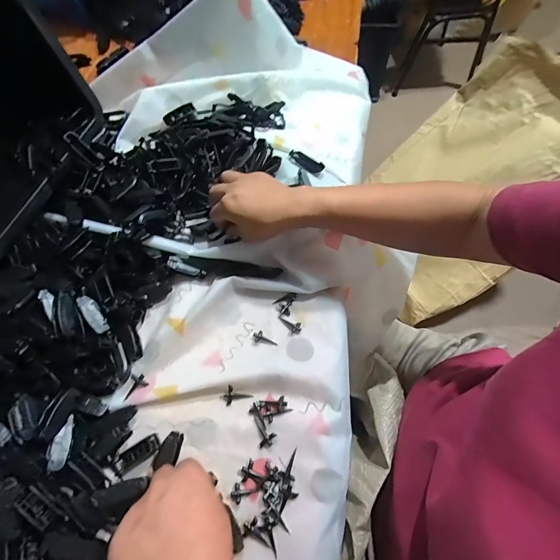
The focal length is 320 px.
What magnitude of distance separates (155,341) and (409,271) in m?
0.337

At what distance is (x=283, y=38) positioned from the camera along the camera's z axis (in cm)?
51.8

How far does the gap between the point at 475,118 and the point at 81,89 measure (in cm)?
93.6

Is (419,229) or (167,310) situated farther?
(167,310)

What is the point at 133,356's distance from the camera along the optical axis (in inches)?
14.63

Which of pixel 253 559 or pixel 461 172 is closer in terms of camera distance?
pixel 253 559

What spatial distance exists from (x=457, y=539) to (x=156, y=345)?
1.056 feet

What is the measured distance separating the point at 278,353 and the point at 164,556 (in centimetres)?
20.4

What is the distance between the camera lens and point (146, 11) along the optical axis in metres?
0.618

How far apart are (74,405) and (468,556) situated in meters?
0.360

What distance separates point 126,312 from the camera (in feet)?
1.237

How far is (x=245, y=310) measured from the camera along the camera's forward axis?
404 mm

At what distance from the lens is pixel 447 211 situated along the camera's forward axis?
31.8 centimetres

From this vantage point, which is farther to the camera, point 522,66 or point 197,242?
point 522,66

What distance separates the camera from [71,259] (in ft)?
1.287

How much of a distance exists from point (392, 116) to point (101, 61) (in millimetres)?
1301

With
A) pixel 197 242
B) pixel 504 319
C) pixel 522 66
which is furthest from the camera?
pixel 504 319

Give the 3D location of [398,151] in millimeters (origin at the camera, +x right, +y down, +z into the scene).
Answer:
(365, -396, 978)

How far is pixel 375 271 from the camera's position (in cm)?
41.2

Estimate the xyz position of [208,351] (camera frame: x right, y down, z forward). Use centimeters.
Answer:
(-8.5, 8.4, 37.9)

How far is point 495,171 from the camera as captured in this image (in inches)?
32.10

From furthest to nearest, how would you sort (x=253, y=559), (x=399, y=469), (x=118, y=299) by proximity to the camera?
1. (x=118, y=299)
2. (x=399, y=469)
3. (x=253, y=559)

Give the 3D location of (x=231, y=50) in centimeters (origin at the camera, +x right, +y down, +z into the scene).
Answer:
(-7.9, -37.5, 52.1)
